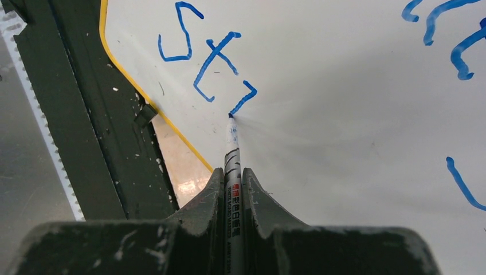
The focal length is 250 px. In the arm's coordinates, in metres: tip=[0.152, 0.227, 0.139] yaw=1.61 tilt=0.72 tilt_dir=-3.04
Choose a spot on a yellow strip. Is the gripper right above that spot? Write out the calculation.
Yellow strip: pixel (142, 93)
Where the gripper would land: (241, 153)
Error right in the picture ≈ -0.101 m
Error up in the picture ≈ 0.051 m
Picture right, in the arm's axes = (cos(yaw), sin(yaw)) = (cos(1.61), sin(1.61)) = (-0.039, 0.999)
Picture up, in the arm's axes = (-sin(yaw), cos(yaw)) = (-0.999, -0.039)
Move = error right * picture right + error up * picture up = -0.101 * (-0.039, 0.999) + 0.051 * (-0.999, -0.039) = (-0.047, -0.103) m
Target = tip + move = (0.152, 0.227) + (-0.047, -0.103) = (0.105, 0.124) m
Distance to move = sqrt((-0.047)^2 + (-0.103)^2) = 0.113 m
Lined up (within 0.02 m)? 0.113 >= 0.02, so no
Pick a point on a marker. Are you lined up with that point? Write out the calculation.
Marker: pixel (233, 197)
Where the gripper would land: (241, 153)
Error right in the picture ≈ 0.002 m
Error up in the picture ≈ 0.003 m
Picture right, in the arm's axes = (cos(yaw), sin(yaw)) = (cos(1.61), sin(1.61)) = (-0.039, 0.999)
Picture up, in the arm's axes = (-sin(yaw), cos(yaw)) = (-0.999, -0.039)
Move = error right * picture right + error up * picture up = 0.002 * (-0.039, 0.999) + 0.003 * (-0.999, -0.039) = (-0.003, 0.002) m
Target = tip + move = (0.152, 0.227) + (-0.003, 0.002) = (0.149, 0.229) m
Distance to move = sqrt((-0.003)^2 + 0.002^2) = 0.004 m
Lined up (within 0.02 m)? 0.004 < 0.02, so yes
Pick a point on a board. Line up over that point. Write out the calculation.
Board: pixel (351, 77)
Where the gripper would land: (241, 153)
Error right in the picture ≈ 0.059 m
Error up in the picture ≈ 0.056 m
Picture right, in the arm's axes = (cos(yaw), sin(yaw)) = (cos(1.61), sin(1.61)) = (-0.039, 0.999)
Picture up, in the arm's axes = (-sin(yaw), cos(yaw)) = (-0.999, -0.039)
Move = error right * picture right + error up * picture up = 0.059 * (-0.039, 0.999) + 0.056 * (-0.999, -0.039) = (-0.058, 0.057) m
Target = tip + move = (0.152, 0.227) + (-0.058, 0.057) = (0.094, 0.284) m
Distance to move = sqrt((-0.058)^2 + 0.057^2) = 0.081 m
Lined up to begin with (within 0.02 m)? 0.081 >= 0.02, so no
